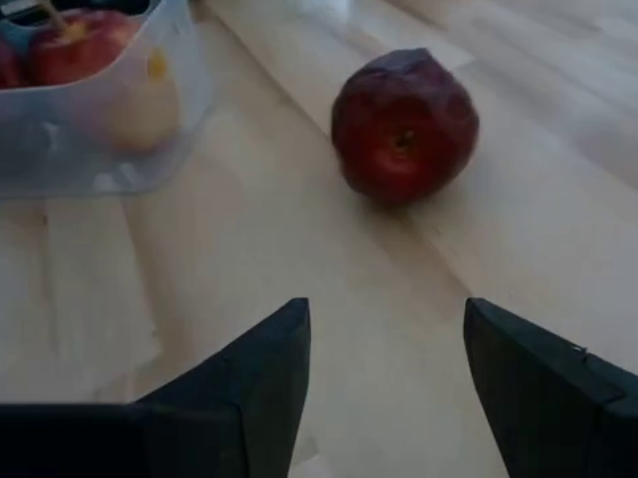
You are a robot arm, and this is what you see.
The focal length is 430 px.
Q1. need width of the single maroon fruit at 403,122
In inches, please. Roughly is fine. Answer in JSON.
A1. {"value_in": 3}

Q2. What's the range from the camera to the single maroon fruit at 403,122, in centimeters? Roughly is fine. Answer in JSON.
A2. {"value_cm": 20}

